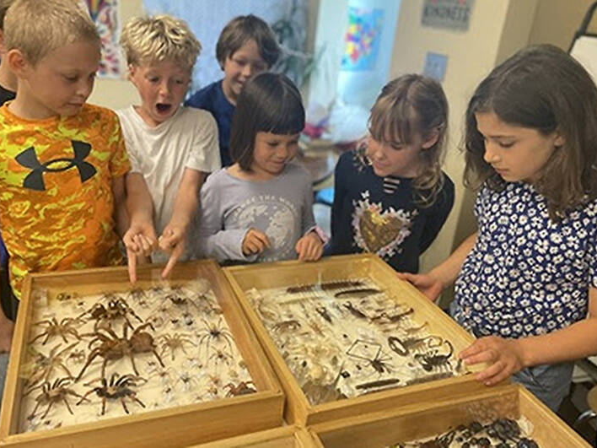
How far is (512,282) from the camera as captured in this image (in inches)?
46.0

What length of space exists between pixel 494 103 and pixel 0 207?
3.44 feet

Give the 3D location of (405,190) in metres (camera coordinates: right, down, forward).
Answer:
(0.30, -0.09, 1.46)

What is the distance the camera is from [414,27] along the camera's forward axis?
73.2 inches

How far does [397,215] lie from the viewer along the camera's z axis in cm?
148

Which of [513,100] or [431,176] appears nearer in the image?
[513,100]

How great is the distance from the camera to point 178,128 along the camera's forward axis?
4.71 feet

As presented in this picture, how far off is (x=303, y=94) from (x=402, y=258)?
29.7 inches

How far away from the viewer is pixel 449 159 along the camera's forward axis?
57.2 inches

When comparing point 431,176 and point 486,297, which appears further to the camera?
point 431,176

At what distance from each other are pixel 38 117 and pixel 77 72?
0.13 metres

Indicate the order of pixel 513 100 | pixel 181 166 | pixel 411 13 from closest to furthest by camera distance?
pixel 513 100 < pixel 181 166 < pixel 411 13

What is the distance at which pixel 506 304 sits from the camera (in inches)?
46.8

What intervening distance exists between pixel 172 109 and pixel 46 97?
393 mm

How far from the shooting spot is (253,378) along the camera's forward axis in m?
0.95

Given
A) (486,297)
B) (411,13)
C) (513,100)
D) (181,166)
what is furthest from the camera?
(411,13)

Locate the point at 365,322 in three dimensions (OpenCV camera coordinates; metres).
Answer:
(0.15, 0.22, 1.19)

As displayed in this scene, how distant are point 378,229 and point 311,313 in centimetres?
40

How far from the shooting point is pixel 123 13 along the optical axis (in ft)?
7.15

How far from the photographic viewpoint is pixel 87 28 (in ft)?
3.43

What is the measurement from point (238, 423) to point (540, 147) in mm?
779

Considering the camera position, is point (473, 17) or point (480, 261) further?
point (473, 17)

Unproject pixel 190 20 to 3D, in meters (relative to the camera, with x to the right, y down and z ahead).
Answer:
(-0.45, -0.84, 2.17)
